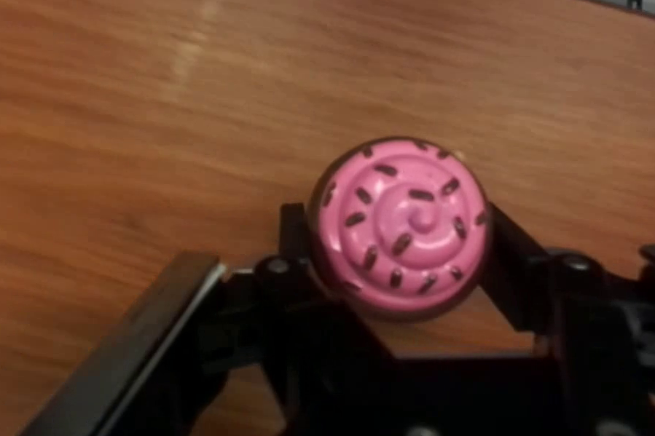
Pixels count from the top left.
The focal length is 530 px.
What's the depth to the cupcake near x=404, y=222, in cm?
I'd say 13 cm.
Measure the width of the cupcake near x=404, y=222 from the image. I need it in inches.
Approximately 2 in.
